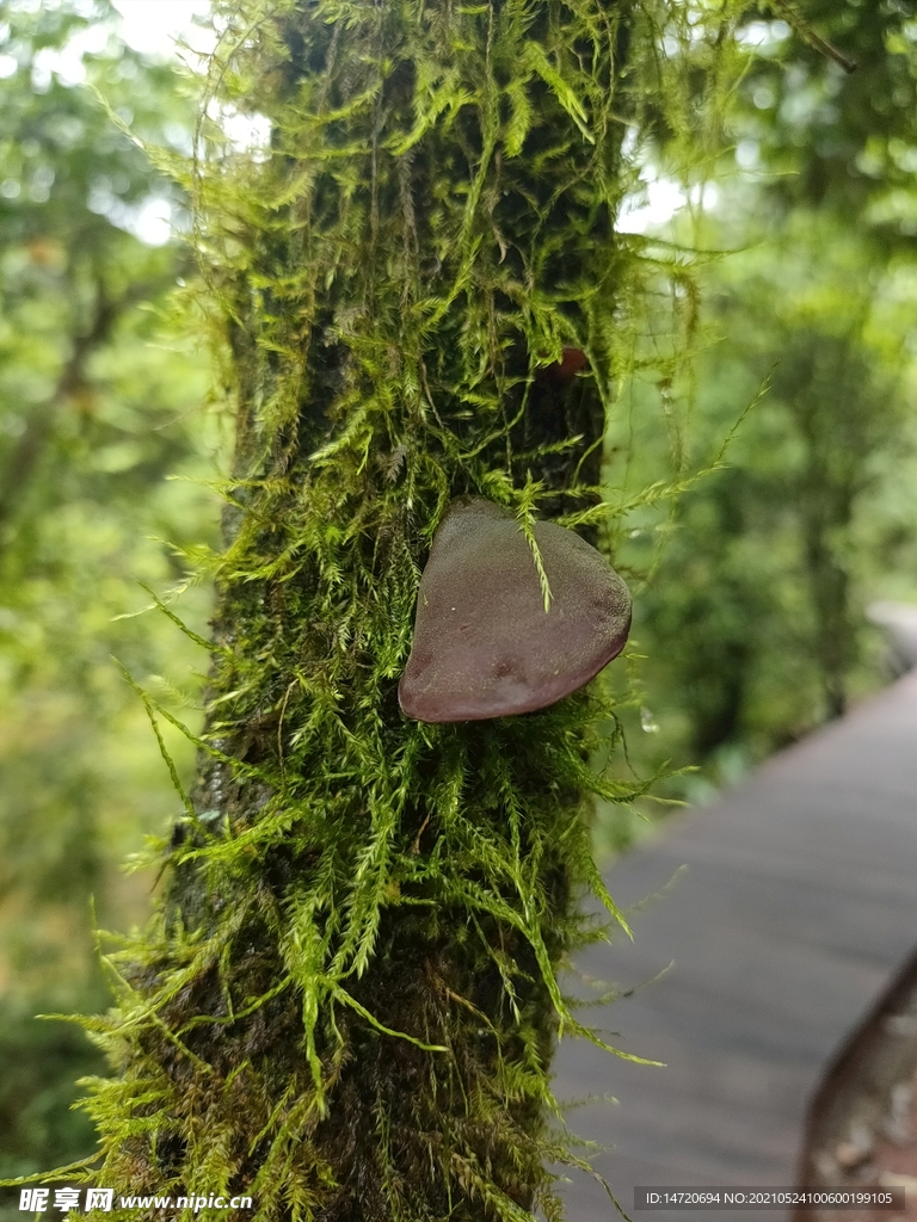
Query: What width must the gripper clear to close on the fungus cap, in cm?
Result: 5
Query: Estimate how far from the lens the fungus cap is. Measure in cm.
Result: 18
